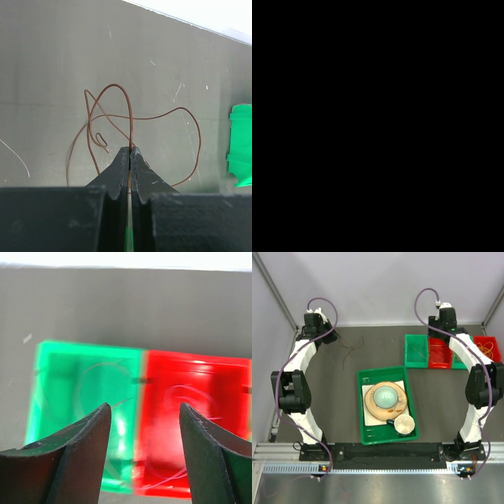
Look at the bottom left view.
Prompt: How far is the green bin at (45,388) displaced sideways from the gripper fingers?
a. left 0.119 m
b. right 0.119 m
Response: a.

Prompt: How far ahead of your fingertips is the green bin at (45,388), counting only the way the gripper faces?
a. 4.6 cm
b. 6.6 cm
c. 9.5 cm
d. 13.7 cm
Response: b.

